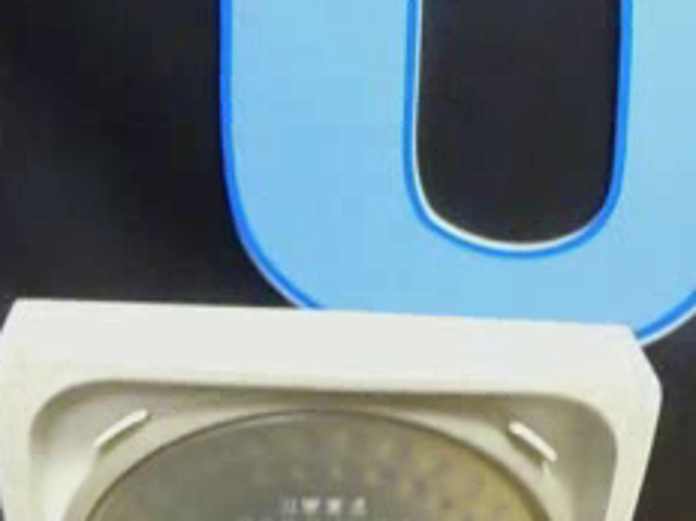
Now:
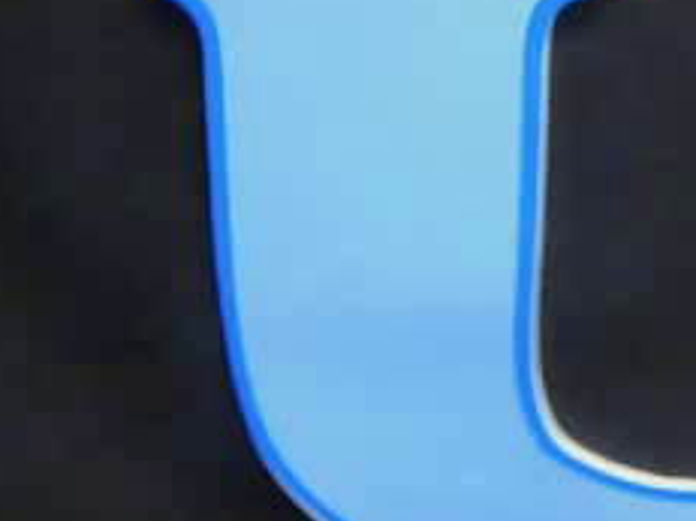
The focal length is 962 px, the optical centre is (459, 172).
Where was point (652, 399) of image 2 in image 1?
[491, 191]
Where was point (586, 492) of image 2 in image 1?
[448, 254]
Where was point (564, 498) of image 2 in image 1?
[435, 259]
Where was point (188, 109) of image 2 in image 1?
[209, 21]
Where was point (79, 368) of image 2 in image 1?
[115, 198]
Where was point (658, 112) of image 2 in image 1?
[485, 11]
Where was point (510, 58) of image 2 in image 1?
out of view
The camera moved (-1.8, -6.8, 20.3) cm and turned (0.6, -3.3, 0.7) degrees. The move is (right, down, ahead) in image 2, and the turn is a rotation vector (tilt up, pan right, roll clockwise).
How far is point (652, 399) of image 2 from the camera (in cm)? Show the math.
In image 1: (491, 191)
Lens distortion: too large to triangulate
Estimated depth ~ 29.9 cm
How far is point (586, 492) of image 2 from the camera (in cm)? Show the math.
In image 1: (448, 254)
Lens distortion: too large to triangulate
Estimated depth ~ 30.9 cm
